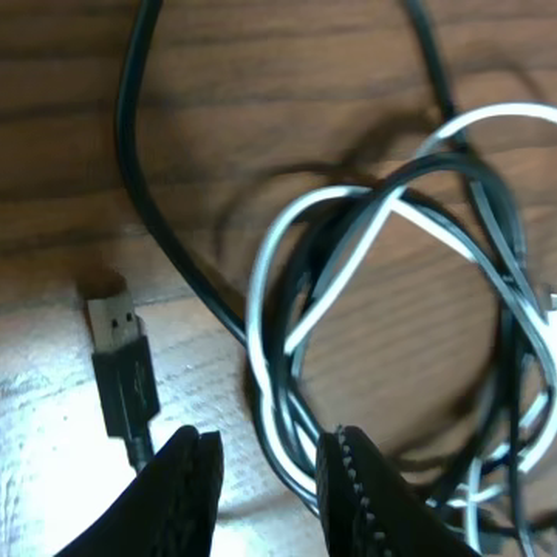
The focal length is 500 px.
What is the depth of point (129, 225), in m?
0.122
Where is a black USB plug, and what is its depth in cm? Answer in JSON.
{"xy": [121, 356], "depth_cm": 12.4}
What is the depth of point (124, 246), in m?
0.123
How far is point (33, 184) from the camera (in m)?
0.112
